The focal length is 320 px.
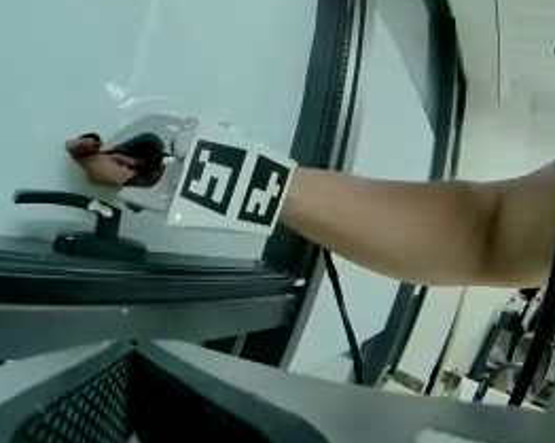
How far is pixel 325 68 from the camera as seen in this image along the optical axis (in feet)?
2.181

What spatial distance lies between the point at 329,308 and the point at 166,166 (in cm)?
92.0

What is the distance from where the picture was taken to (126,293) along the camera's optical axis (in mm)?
337

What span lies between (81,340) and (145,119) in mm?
256

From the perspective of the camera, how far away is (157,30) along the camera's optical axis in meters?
0.357

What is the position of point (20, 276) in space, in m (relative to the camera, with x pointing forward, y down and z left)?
(0.224, 0.058, 0.224)

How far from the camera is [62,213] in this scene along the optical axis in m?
0.310

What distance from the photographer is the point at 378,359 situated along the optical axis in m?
2.257

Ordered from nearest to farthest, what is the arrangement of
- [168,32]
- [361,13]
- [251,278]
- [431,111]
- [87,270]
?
[87,270] → [168,32] → [251,278] → [361,13] → [431,111]

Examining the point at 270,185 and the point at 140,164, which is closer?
the point at 270,185

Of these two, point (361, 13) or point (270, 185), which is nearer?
point (270, 185)

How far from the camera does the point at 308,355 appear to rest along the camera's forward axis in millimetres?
1078

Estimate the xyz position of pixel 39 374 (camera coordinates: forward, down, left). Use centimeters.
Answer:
(6.7, 4.5, 6.0)

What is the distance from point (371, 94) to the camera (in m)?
1.019

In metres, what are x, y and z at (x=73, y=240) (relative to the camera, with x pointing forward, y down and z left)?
(0.288, 0.025, 0.209)

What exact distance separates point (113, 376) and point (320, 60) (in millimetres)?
716

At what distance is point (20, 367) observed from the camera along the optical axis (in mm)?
67

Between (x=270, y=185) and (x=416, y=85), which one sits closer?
(x=270, y=185)

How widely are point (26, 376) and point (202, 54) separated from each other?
469mm

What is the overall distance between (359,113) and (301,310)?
0.427 m

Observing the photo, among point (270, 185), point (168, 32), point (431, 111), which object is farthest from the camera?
point (431, 111)

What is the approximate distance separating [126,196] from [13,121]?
0.484 feet

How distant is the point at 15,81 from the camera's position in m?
0.229
